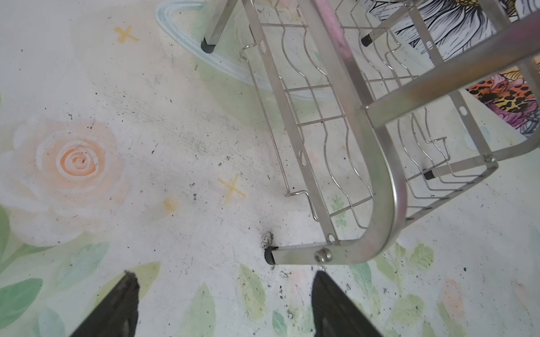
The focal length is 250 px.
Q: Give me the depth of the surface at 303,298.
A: About 10.5 inches
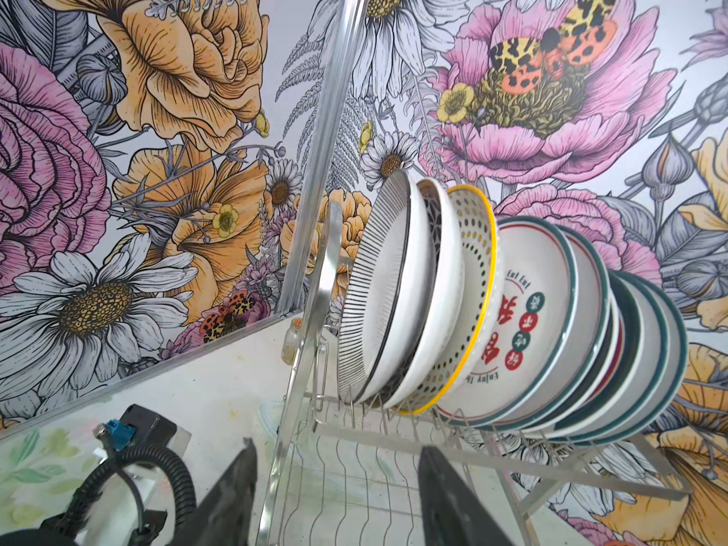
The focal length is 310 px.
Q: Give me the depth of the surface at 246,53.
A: About 18.9 inches
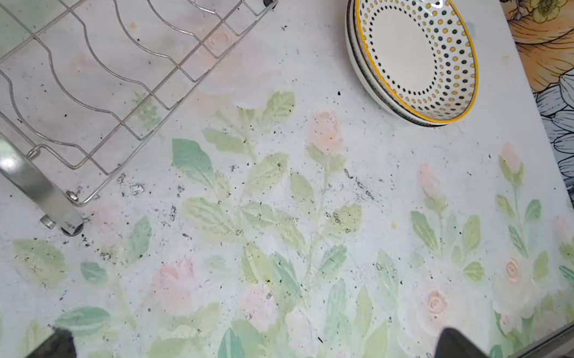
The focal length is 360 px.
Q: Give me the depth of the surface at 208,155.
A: About 13.5 inches
